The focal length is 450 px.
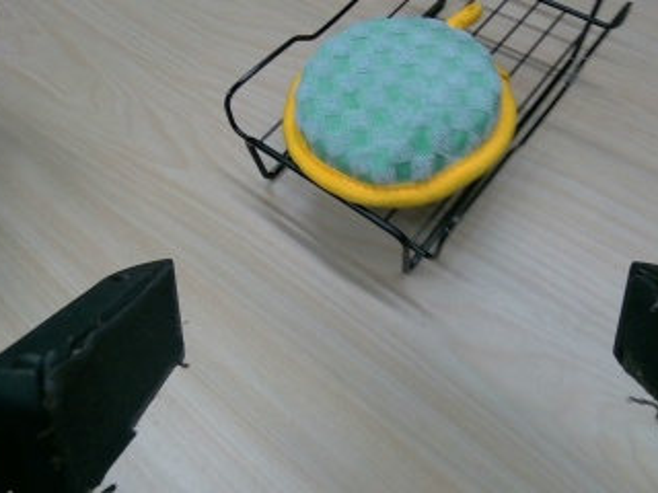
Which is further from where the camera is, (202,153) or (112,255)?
(202,153)

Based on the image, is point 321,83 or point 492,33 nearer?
point 321,83

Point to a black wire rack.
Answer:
(260, 155)

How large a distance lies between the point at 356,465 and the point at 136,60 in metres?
0.331

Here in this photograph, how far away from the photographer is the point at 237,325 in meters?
0.250

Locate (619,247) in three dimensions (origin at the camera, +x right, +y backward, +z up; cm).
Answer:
(16.0, -23.5, -0.1)

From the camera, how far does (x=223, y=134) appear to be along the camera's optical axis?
0.310m

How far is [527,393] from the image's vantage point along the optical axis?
210mm

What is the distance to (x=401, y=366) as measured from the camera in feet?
0.738

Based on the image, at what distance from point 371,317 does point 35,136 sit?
0.282 m

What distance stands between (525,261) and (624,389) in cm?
7.7

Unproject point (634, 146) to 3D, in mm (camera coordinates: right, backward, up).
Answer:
(186, -260, 61)

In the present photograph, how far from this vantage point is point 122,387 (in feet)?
0.237

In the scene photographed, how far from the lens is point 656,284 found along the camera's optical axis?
0.074m

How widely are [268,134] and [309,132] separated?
3.39 inches

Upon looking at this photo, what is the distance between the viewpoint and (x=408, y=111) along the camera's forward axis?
21.0 centimetres

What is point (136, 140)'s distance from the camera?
32.0cm

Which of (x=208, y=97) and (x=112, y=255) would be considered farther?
(x=208, y=97)
